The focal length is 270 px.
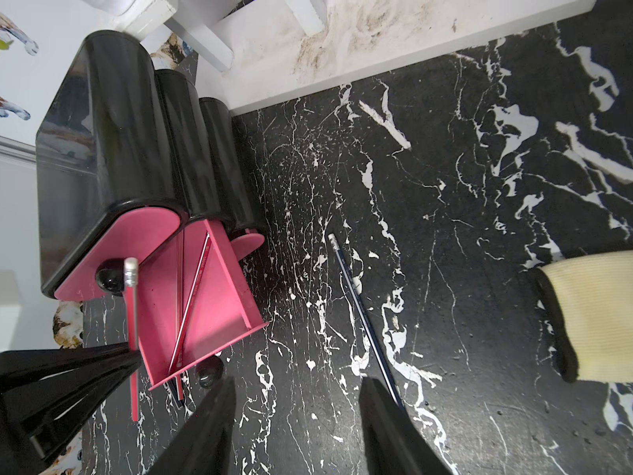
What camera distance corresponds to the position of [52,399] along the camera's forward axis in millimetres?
154

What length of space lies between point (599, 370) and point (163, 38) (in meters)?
0.714

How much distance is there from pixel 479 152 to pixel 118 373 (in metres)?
0.346

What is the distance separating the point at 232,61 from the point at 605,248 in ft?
1.517

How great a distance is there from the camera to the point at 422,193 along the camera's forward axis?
0.264 metres

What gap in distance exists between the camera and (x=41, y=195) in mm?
271

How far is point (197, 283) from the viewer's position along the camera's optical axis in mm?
299

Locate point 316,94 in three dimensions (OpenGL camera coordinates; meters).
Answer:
(-0.001, 0.166, -0.336)

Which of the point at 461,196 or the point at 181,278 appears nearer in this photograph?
the point at 461,196

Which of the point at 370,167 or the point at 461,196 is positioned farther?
the point at 370,167

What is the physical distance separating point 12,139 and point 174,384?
2.321 feet

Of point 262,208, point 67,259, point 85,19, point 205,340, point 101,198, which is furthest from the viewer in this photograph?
point 85,19

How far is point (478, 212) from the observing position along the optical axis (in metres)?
0.241

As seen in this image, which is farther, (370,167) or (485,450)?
(370,167)

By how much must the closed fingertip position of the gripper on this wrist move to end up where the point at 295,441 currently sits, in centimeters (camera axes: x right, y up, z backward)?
(-1.8, -16.4, -20.4)

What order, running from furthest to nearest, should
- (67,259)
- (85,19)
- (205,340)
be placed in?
(85,19)
(205,340)
(67,259)

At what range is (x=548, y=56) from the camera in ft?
0.754

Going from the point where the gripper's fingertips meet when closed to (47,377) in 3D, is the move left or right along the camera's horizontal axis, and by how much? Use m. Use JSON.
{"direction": "left", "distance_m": 0.169}

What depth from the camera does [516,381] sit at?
0.710 feet

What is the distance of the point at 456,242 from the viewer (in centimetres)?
24.6

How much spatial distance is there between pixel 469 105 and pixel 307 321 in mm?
258

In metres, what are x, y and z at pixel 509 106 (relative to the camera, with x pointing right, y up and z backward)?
(0.162, 0.103, -0.238)

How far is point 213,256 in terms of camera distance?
29.1 centimetres

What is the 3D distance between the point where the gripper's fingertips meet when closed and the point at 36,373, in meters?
0.184

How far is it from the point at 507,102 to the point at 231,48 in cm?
37.3

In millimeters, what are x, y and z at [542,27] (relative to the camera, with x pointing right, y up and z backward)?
(183, 160, -233)

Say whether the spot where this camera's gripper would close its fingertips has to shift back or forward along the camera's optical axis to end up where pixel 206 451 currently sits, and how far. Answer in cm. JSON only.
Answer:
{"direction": "back", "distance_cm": 3.0}
